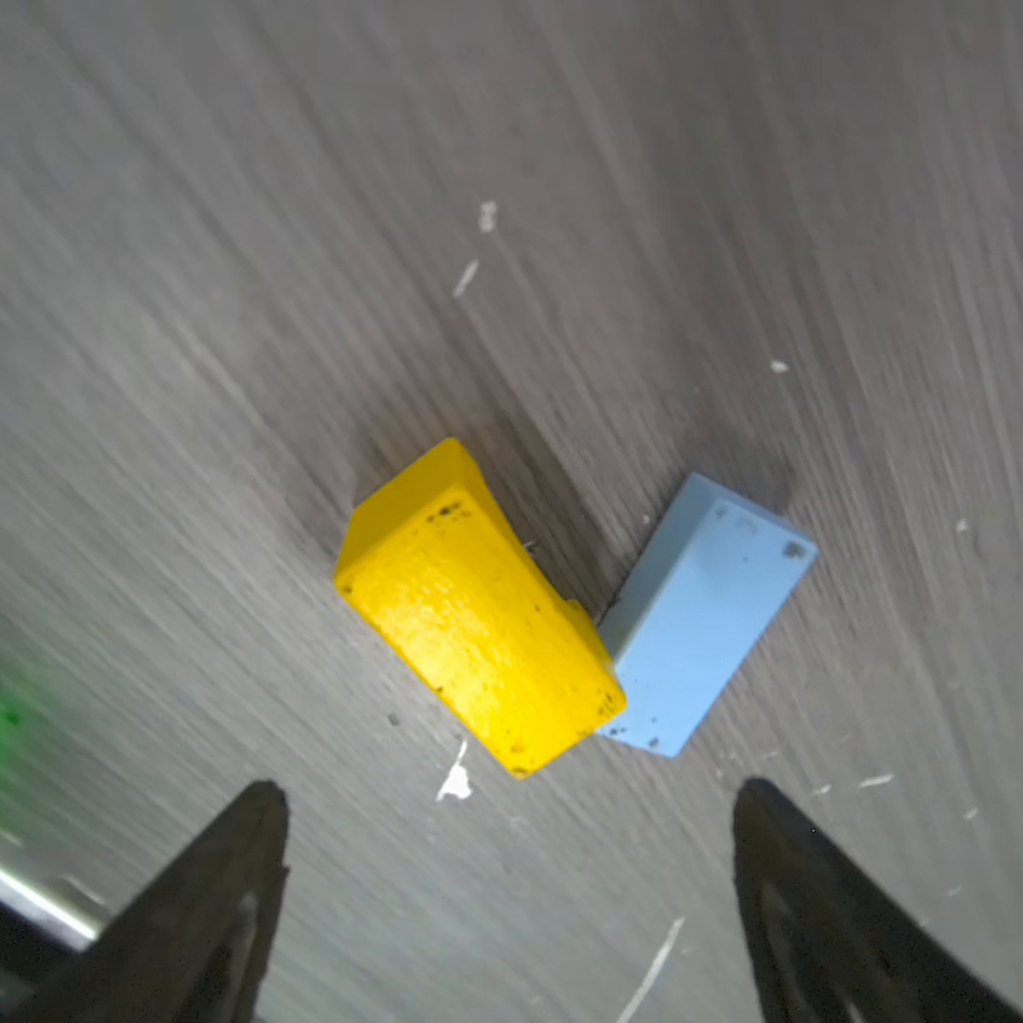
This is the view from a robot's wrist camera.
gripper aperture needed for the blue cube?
around 3 centimetres

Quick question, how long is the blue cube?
around 6 centimetres

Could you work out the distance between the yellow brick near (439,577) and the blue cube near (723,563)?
around 6 centimetres

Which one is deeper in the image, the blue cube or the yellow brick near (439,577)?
the blue cube

